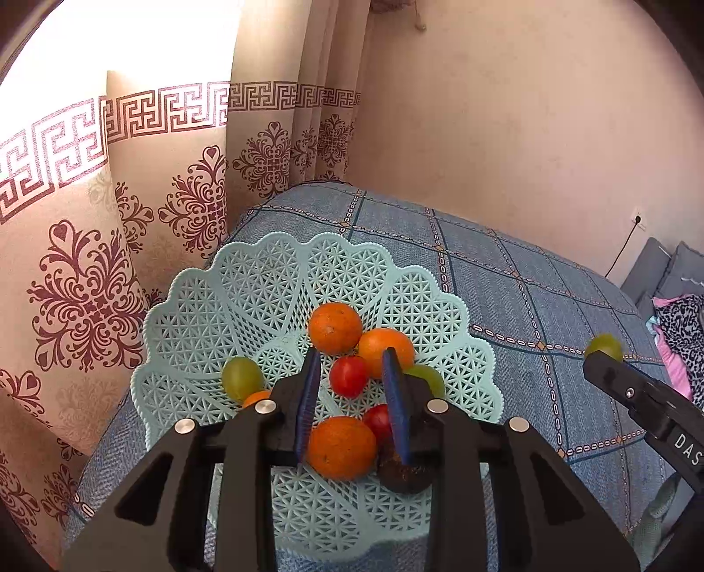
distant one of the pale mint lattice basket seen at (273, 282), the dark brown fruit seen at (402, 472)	the pale mint lattice basket
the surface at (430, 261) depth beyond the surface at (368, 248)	90 millimeters
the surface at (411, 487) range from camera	101 millimeters
